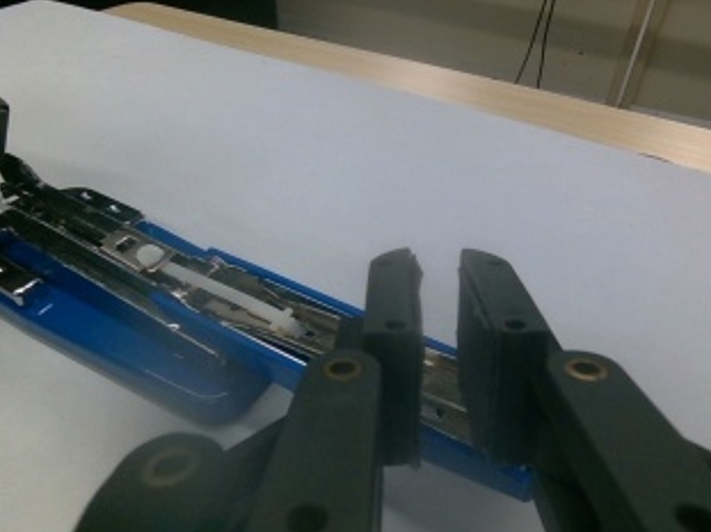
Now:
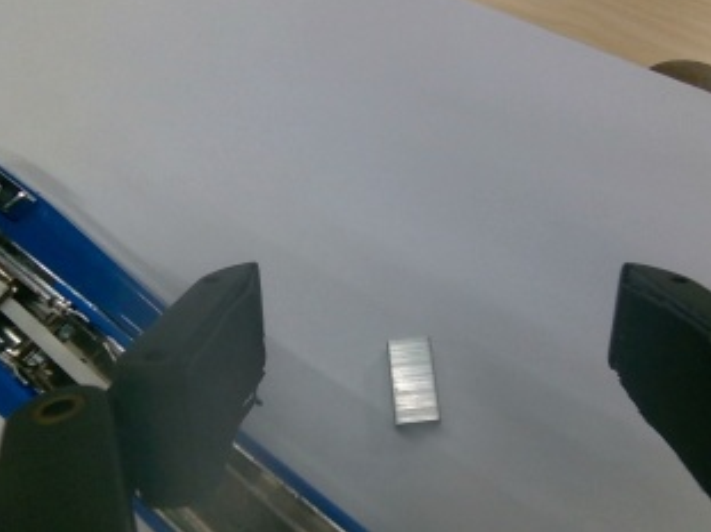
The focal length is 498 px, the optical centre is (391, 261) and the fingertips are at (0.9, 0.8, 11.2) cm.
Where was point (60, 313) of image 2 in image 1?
[220, 268]
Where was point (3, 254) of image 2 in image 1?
[153, 235]
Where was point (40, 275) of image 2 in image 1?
[183, 250]
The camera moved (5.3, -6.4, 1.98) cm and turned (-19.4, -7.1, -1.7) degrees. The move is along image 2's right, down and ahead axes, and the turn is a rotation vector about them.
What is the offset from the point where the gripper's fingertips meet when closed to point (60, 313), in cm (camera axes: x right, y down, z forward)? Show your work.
Same point in image 1: (220, 268)
Lens distortion: small
Without the rotation = (220, 268) rotated by (19.4, 7.1, 1.7) degrees = (282, 92)
Shift in x = 282 − 60 = 222 px
Pixels from centre = 282 − 391 = -109 px
Depth = (focal length × move right − pixels from centre × move ahead) ÷ shift = (498 × 5.3 − (-109) × 1.98) ÷ 222 = (2639.4 − (-215.82)) ÷ 222 = 2855.22 ÷ 222 = 12.9 cm
Right of the camera = (x − centre x) × depth ÷ focal length = (60 − 391) × 12.9 ÷ 498 = -8.6 cm
Down from the camera = (y − centre y) × depth ÷ focal length = (313 − 261) × 12.9 ÷ 498 = 1.3 cm
From the fingertips = (right, down, depth) − fingertips = (-8.6, 1.3, 12.9) − (0.9, 0.8, 11.2) = (-9.5, 0.5, 1.7) cm
Is that point where the fingertips would close? no
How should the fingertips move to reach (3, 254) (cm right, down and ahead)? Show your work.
Same point in image 1: (153, 235)
Lens distortion: small
Without the rotation = (153, 235) rotated by (19.4, 7.1, 1.7) degrees = (213, 55)
Shift in x = 213 − 3 = 210 px
Pixels from centre = 213 − 391 = -178 px
Depth = (focal length × move right − pixels from centre × move ahead) ÷ shift = (498 × 5.3 − (-178) × 1.98) ÷ 210 = (2639.4 − (-352.44)) ÷ 210 = 2991.84 ÷ 210 = 14.2 cm
Right of the camera = (x − centre x) × depth ÷ focal length = (3 − 391) × 14.2 ÷ 498 = -11.1 cm
Down from the camera = (y − centre y) × depth ÷ focal length = (254 − 261) × 14.2 ÷ 498 = -0.2 cm
From the fingertips = (right, down, depth) − fingertips = (-11.1, -0.2, 14.2) − (0.9, 0.8, 11.2) = (-12.0, -1.0, 3.0) cm
Is that point where the fingertips would close? no
